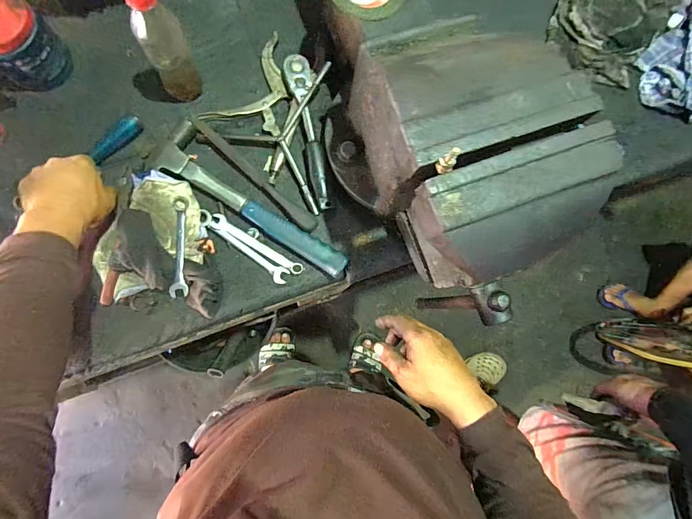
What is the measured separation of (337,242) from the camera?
1.928 feet

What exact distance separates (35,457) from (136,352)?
0.281 metres

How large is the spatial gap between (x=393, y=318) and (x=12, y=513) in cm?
38.4

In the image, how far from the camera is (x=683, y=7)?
0.631 meters

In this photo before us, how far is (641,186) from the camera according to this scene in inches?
53.24

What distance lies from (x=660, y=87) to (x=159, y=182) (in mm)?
843

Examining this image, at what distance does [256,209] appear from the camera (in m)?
0.561

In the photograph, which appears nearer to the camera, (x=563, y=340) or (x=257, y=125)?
(x=257, y=125)

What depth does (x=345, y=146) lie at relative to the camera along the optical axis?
0.570 m

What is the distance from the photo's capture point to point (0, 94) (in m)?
0.522

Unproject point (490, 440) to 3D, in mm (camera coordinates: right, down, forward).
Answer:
(154, 194, 401)

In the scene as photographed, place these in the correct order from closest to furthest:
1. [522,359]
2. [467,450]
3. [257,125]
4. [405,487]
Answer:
1. [405,487]
2. [467,450]
3. [257,125]
4. [522,359]

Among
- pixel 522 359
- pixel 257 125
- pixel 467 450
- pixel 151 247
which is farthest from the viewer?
pixel 522 359

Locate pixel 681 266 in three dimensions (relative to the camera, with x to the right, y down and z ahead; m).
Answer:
(1.103, 0.021, 1.229)

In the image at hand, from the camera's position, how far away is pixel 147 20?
443mm

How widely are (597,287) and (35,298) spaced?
152.7cm

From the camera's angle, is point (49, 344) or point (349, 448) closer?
point (349, 448)

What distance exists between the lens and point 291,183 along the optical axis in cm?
58.3

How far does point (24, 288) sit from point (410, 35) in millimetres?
487

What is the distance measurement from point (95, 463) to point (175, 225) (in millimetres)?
980

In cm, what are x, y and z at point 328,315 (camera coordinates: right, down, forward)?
(-6.0, 19.0, 127.1)

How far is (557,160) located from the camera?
0.348 meters

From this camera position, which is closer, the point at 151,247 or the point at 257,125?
the point at 151,247
